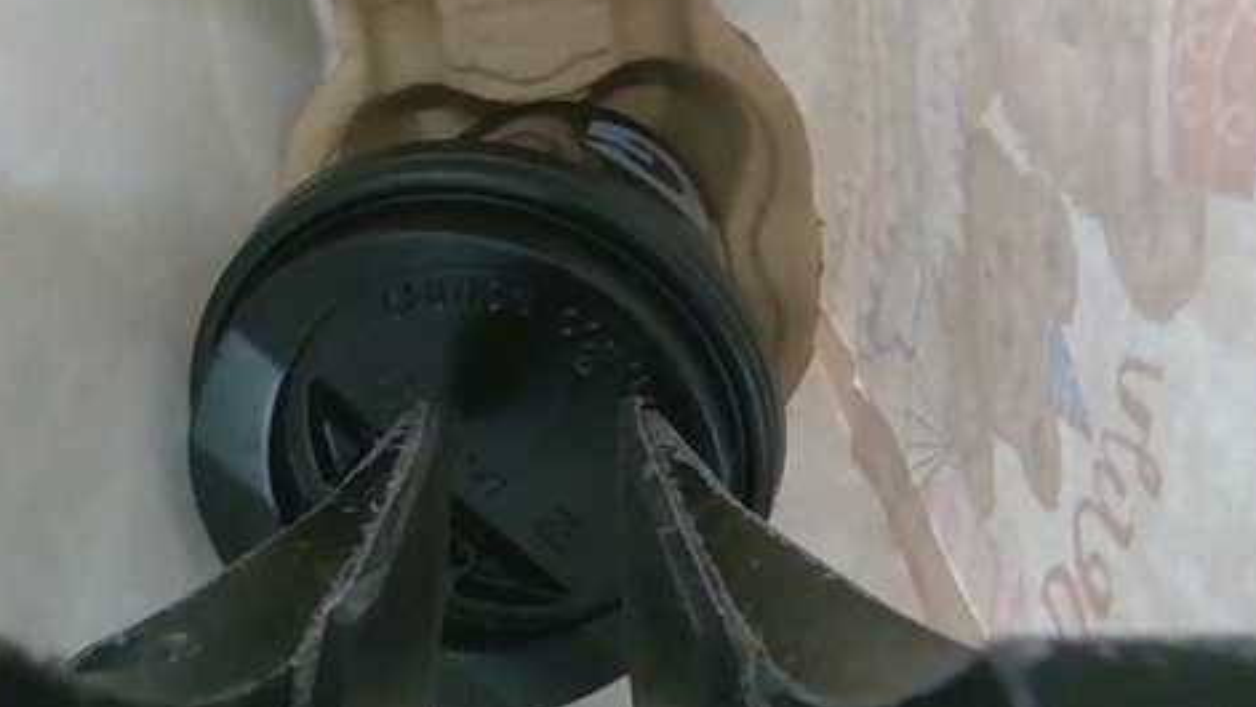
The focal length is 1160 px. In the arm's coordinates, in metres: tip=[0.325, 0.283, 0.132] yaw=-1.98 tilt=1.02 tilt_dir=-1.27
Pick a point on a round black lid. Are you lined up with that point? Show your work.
Round black lid: at (468, 278)
Spot straight below the gripper: (395, 387)
Gap right in the image: about 0.006 m
Gap up in the image: about 0.016 m
Image right, in the arm's axes = (cos(yaw), sin(yaw)) = (cos(-1.98), sin(-1.98)) = (-0.398, -0.917)
Image up, in the arm's axes = (-sin(yaw), cos(yaw)) = (0.917, -0.398)
Move = gap right * image right + gap up * image up = 0.006 * (-0.398, -0.917) + 0.016 * (0.917, -0.398) = (0.012, -0.012) m
Goal = tip + move = (0.325, 0.283) + (0.012, -0.012) = (0.337, 0.271) m
Distance to move = sqrt(0.012^2 + (-0.012)^2) = 0.017 m
Lined up (within 0.02 m)? 0.017 < 0.02, so yes
